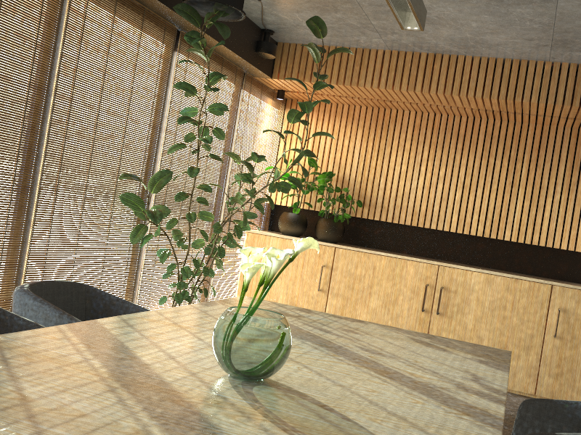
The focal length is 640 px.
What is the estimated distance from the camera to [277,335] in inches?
89.5

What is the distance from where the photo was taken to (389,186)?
8.09 metres

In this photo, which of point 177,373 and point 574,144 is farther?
point 574,144

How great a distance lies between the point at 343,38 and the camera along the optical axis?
22.5 ft

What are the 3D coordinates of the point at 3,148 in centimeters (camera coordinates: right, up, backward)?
(-187, 45, -428)

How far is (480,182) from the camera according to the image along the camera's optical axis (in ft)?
25.3

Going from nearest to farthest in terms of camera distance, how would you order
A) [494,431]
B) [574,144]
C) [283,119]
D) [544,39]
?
[494,431]
[544,39]
[574,144]
[283,119]

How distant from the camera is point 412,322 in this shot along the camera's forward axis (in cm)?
731

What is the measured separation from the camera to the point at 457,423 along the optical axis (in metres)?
2.19

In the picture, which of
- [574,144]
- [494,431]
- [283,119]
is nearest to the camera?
[494,431]

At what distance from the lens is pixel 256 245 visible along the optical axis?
8020 millimetres

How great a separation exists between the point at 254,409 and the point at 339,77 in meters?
5.66

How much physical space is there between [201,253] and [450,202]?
3.08 m

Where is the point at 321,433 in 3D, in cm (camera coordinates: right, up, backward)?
(9, -63, -187)

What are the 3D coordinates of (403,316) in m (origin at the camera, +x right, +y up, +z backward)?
(1.30, -1.14, -7.34)

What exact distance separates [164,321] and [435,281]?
465 cm

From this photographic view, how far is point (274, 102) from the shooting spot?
8.29 metres

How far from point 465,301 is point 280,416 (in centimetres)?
552

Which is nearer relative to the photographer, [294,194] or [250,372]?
[250,372]

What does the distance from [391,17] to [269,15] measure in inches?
50.9

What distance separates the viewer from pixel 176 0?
5.44 meters

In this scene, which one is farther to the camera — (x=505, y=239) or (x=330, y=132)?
(x=330, y=132)

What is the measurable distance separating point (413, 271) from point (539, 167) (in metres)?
1.96
